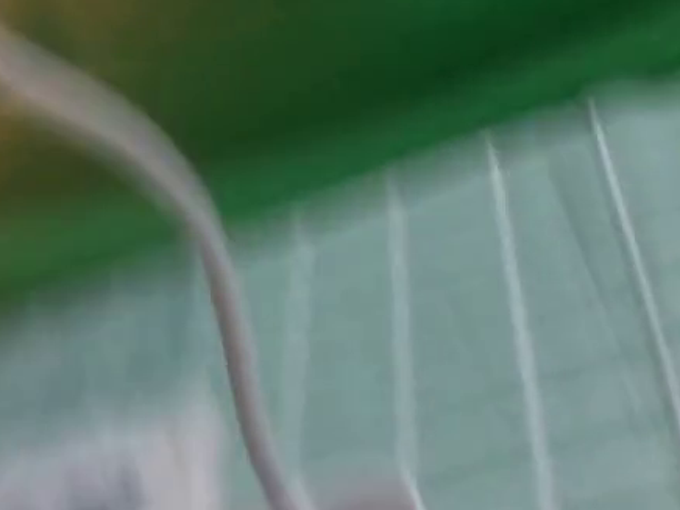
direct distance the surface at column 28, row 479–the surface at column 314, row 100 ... 25.0 cm.
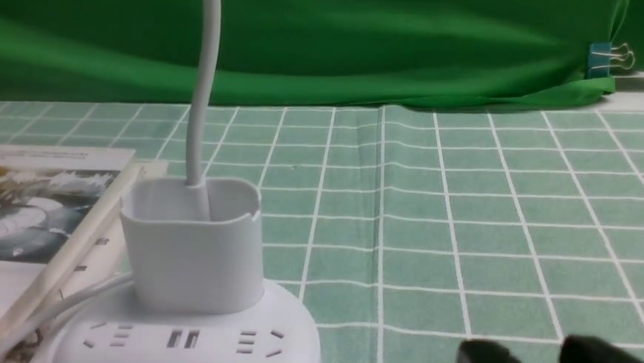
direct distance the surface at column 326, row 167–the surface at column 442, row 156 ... 9.8 cm.
